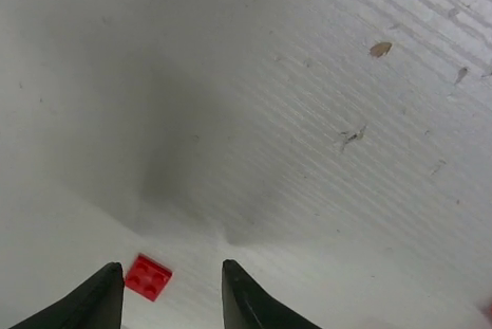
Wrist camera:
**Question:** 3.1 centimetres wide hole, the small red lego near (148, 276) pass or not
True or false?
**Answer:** True.

